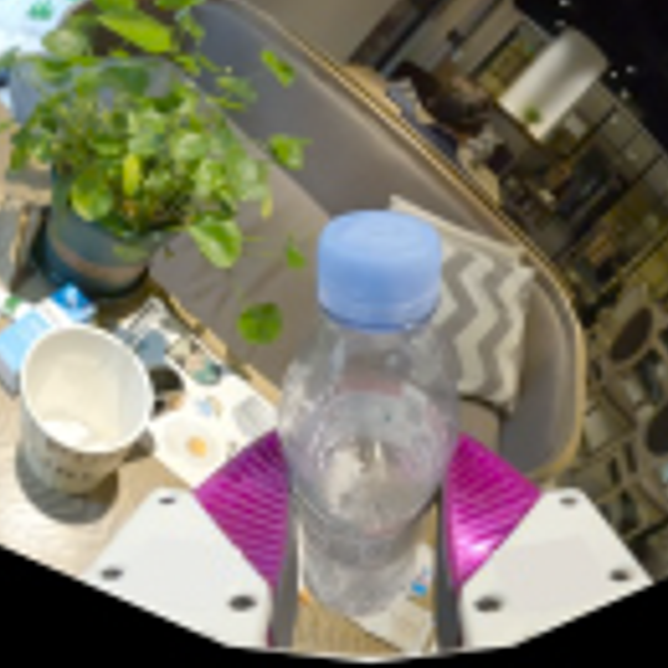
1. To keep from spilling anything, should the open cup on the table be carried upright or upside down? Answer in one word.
Upright
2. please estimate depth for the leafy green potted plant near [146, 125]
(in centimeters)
30 cm
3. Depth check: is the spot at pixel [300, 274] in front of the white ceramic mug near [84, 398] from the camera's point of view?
nope
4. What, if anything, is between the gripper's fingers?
The gripper is holding a clear plastic bottle.
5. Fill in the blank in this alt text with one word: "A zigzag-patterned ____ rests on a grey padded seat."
Cushion
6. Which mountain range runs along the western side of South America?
The Andes
